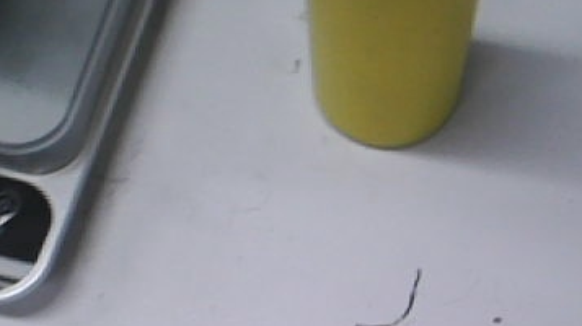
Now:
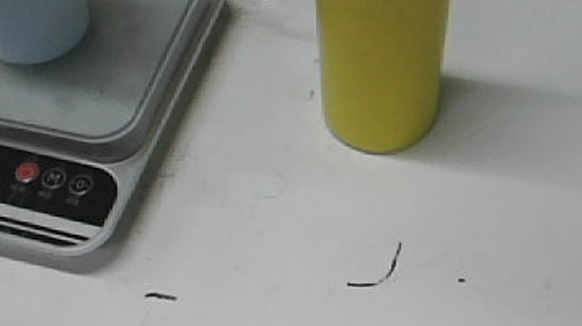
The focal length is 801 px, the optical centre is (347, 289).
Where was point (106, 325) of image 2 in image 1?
out of view
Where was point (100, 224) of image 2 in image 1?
[32, 259]
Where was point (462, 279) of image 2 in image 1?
[497, 319]
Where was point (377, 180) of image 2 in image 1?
[386, 183]
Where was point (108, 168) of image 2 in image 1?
[38, 182]
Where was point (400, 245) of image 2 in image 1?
[419, 273]
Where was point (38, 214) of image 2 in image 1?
out of view
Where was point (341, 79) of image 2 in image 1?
[342, 61]
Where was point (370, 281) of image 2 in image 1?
[384, 322]
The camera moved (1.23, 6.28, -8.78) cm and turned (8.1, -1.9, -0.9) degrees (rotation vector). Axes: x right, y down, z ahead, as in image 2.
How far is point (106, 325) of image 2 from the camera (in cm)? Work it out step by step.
In image 1: out of view, so can't triangulate
Estimated depth ~ 39.0 cm
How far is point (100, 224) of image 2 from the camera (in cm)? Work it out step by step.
In image 1: (32, 259)
Lens distortion: small
Corrected for the turn = (32, 259) rotated by (-8.1, 1.9, 0.9) degrees = (61, 368)
Parallax in y = 368 - 224 = 144 px
Pixels from centre = 368 - 289 = 79 px
Depth = (focal length * move down - pixels from centre * move ahead) / parallax = (801 * 6.28 - 79 * (-8.78)) / 144 = (5030.28 - (-693.62)) / 144 = 5723.9 / 144 = 39.7 cm
